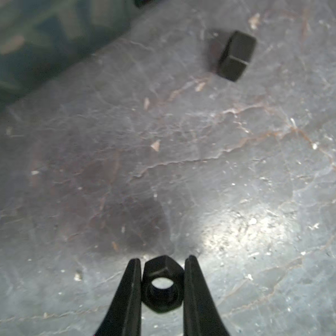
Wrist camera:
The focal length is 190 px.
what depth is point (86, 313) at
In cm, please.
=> ~12.5 cm.
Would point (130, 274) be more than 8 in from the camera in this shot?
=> No.
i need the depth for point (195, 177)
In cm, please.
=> ~11.8 cm.
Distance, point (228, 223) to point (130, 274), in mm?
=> ~68 mm.
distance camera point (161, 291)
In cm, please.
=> ~8.9 cm.
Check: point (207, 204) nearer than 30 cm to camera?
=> Yes.
